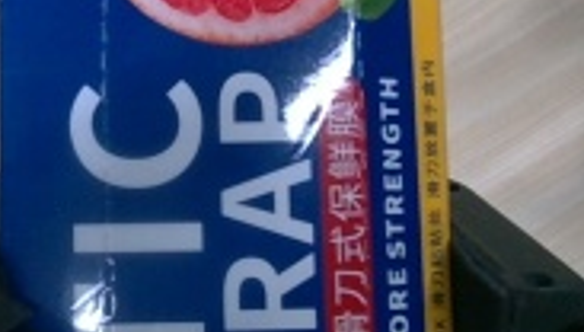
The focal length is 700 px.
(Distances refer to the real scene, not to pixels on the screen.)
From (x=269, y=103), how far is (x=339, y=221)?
0.049 feet

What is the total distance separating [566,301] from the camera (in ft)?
0.247

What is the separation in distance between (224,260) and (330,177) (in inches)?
0.57

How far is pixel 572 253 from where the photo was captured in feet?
1.148

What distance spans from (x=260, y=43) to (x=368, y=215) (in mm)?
22

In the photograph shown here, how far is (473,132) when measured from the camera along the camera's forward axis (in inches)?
12.78

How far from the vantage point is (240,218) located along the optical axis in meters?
0.075

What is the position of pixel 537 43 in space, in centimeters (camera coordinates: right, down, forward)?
(10.6, -5.4, 33.7)

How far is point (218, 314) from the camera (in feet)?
0.244

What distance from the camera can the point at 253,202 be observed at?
7.6 centimetres

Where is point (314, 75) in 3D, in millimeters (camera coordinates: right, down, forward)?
(2, -10, 78)

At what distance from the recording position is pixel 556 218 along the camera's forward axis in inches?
13.60

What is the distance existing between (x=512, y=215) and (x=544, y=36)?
3.18 inches

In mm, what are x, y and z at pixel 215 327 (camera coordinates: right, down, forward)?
(-8, 17, 74)

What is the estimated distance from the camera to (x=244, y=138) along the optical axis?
0.250 ft

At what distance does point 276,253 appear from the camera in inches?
2.99
